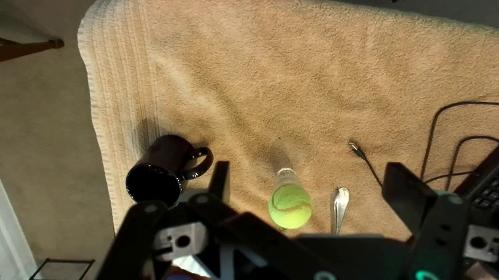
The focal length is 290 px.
Query: Planning a pinch grasp: is the yellow-green tennis ball at (x=290, y=202) narrower than the 9 cm finger gap? Reply YES or NO.
Result: YES.
